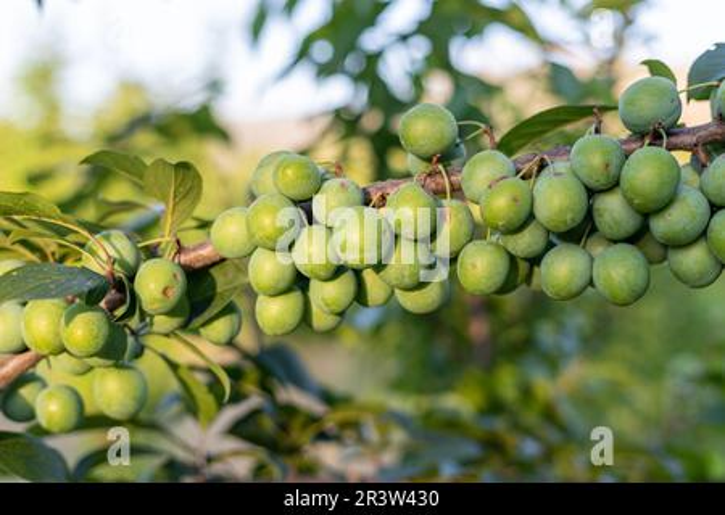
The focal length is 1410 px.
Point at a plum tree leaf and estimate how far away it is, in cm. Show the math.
Pixel: (546, 124)
Opposite edges: (498, 144), (616, 107)
Size in pixels = √((616 − 498)² + (144 − 107)²) = 124 px
Actual size ≈ 5.1 cm
Distance = focal length × actual size / size in pixels = 1410 × 5.1 / 124 = 58.0 cm
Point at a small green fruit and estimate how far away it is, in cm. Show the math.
Pixel: (650, 179)
Opposite edges: (640, 211), (659, 148)
Size in pixels = √((659 − 640)² + (211 − 148)²) = 66 px
Actual size ≈ 2.4 cm
Distance = focal length × actual size / size in pixels = 1410 × 2.4 / 66 = 51.3 cm
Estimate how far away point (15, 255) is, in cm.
59.2
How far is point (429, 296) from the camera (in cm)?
55.4
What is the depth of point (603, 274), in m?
0.534
